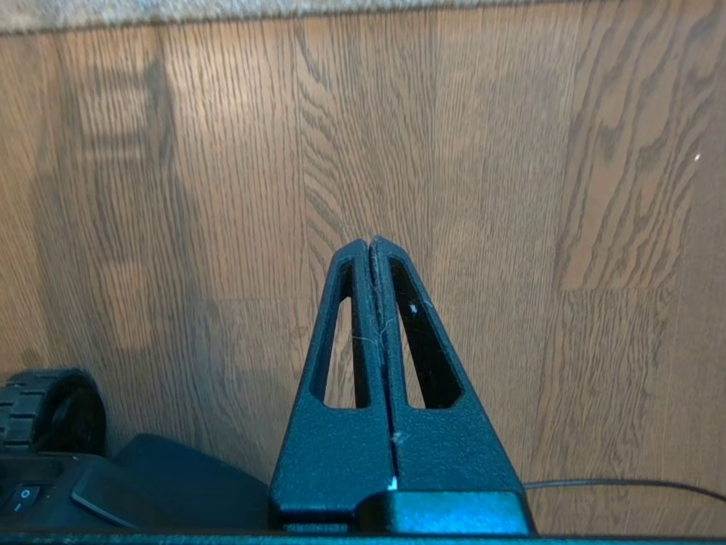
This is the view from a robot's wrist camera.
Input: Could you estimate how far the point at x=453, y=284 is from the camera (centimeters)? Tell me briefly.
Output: Estimated at 51.1 centimeters.
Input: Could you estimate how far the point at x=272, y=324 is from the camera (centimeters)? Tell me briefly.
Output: Estimated at 52.6 centimeters.
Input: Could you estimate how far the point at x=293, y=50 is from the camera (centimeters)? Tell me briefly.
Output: Estimated at 43.9 centimeters.
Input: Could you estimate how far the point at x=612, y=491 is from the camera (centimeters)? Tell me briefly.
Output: Estimated at 59.9 centimeters.
